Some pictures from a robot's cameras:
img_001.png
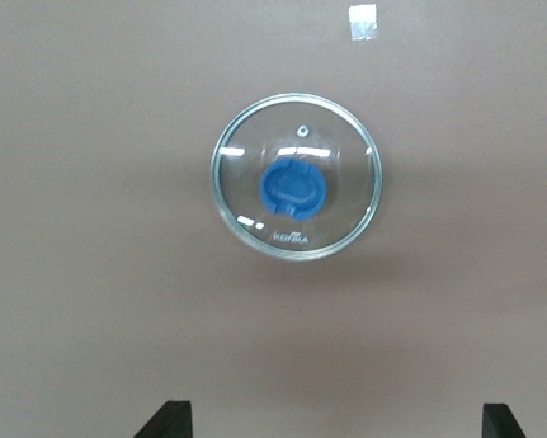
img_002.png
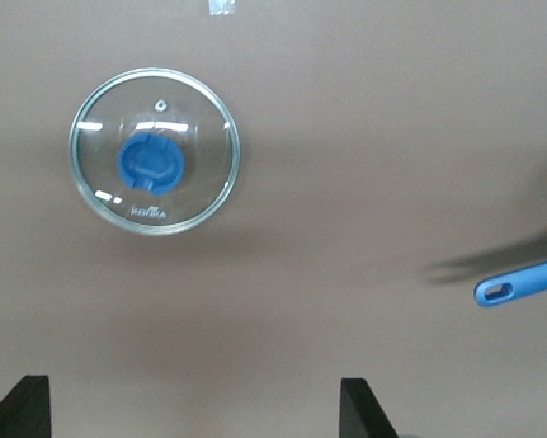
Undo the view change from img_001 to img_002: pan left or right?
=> Left.
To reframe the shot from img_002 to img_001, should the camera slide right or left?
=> Left.
